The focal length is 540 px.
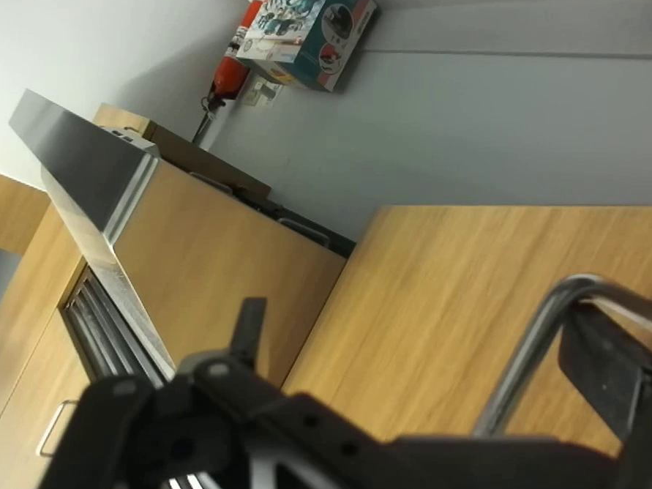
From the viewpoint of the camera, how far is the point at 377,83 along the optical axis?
122.7 cm

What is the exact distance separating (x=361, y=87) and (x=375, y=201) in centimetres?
32.6

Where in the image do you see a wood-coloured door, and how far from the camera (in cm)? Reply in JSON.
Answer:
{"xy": [413, 276], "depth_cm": 49.9}

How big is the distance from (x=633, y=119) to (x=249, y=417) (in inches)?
33.55

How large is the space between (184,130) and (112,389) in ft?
5.673

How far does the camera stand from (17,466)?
1016 mm

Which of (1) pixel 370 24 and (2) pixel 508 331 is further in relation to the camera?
(1) pixel 370 24

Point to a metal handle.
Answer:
[531, 353]

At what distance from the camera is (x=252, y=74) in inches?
65.64

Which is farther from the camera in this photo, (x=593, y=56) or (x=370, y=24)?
(x=370, y=24)

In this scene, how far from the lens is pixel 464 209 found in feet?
1.593

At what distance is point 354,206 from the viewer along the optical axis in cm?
113.7

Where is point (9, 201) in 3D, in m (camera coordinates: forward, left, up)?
(2.253, 1.356, 0.184)

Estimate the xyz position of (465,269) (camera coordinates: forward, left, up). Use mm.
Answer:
(462, -119, -22)

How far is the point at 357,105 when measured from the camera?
125.2 centimetres

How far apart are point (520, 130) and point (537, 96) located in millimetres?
64

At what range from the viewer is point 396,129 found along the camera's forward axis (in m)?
1.130

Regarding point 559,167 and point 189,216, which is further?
point 559,167

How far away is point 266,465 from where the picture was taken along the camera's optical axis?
0.095 metres
